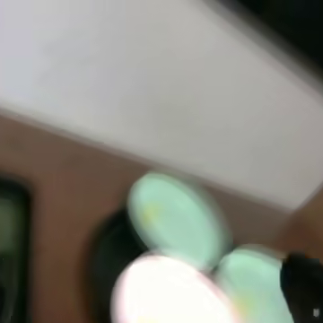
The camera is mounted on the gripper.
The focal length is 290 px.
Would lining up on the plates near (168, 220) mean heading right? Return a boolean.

True

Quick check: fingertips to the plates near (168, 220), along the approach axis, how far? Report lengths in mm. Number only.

331

